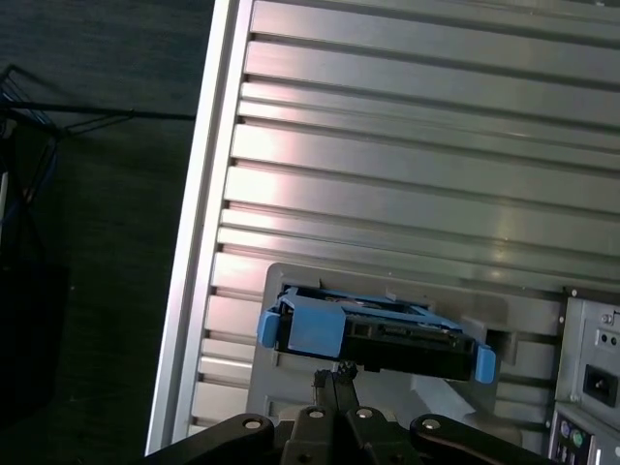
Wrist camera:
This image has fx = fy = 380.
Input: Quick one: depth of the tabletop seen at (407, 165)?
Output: about 35.1 cm
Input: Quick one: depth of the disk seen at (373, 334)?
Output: about 19.4 cm
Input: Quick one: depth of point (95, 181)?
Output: about 120.0 cm
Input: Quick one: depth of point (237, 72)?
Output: about 35.4 cm
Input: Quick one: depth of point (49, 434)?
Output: about 116.8 cm
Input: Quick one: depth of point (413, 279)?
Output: about 34.8 cm
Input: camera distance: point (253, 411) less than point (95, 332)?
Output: yep
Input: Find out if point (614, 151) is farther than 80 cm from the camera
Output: nope
